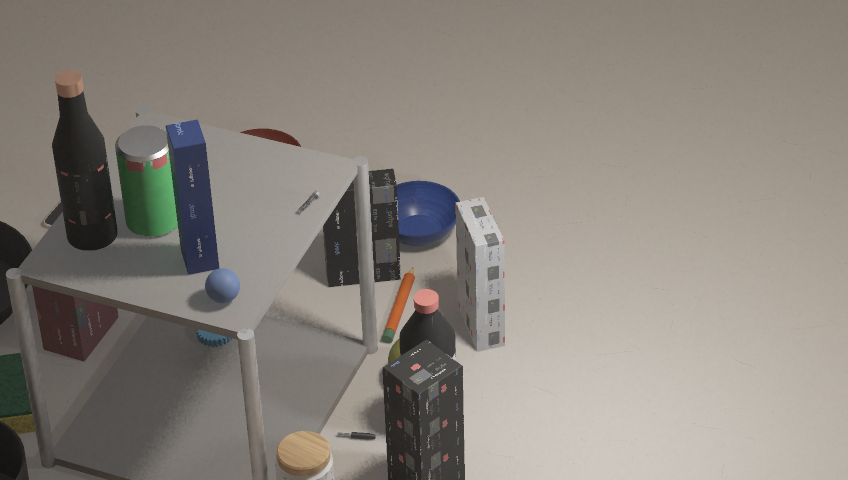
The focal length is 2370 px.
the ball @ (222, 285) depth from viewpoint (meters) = 2.67
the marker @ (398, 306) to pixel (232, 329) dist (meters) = 0.50
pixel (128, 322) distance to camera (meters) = 3.15
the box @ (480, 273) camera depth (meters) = 3.00
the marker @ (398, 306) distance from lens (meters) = 3.14
